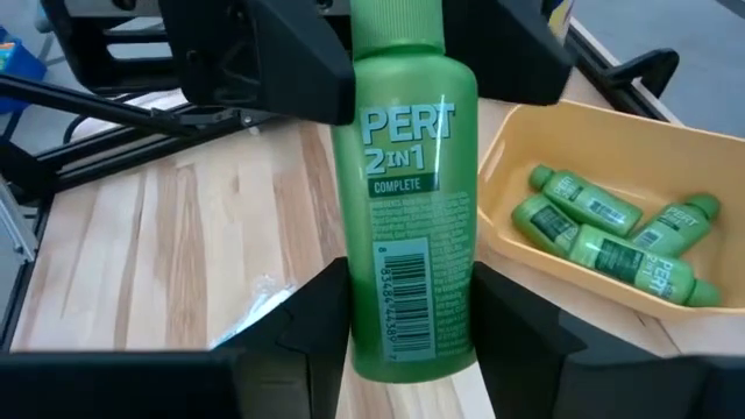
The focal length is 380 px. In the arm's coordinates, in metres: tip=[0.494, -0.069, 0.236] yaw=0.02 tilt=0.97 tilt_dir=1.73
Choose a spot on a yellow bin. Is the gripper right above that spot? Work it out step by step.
Yellow bin: pixel (658, 162)
Going straight down, the gripper lands at: (410, 275)
Gap right in the picture ≈ 0.206 m
Gap up in the picture ≈ 0.179 m
Picture right, in the arm's axes = (cos(yaw), sin(yaw)) = (cos(0.02), sin(0.02)) = (1.000, 0.020)
Picture up, in the arm's axes = (-sin(yaw), cos(yaw)) = (-0.020, 1.000)
Move = gap right * picture right + gap up * picture up = 0.206 * (1.000, 0.020) + 0.179 * (-0.020, 1.000) = (0.202, 0.183) m
Goal = tip + move = (0.494, -0.069) + (0.202, 0.183) = (0.696, 0.114) m
Length of the move = sqrt(0.202^2 + 0.183^2) = 0.273 m
Lined up (within 0.02 m)? 0.273 >= 0.02, so no
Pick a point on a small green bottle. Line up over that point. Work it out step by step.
Small green bottle: pixel (586, 201)
Going straight down, the gripper lands at: (410, 275)
Gap right in the picture ≈ 0.143 m
Gap up in the picture ≈ 0.156 m
Picture right, in the arm's axes = (cos(yaw), sin(yaw)) = (cos(0.02), sin(0.02)) = (1.000, 0.020)
Picture up, in the arm's axes = (-sin(yaw), cos(yaw)) = (-0.020, 1.000)
Move = gap right * picture right + gap up * picture up = 0.143 * (1.000, 0.020) + 0.156 * (-0.020, 1.000) = (0.140, 0.159) m
Goal = tip + move = (0.494, -0.069) + (0.140, 0.159) = (0.634, 0.090) m
Length of the move = sqrt(0.140^2 + 0.159^2) = 0.212 m
Lined up already (within 0.02 m)? 0.212 >= 0.02, so no
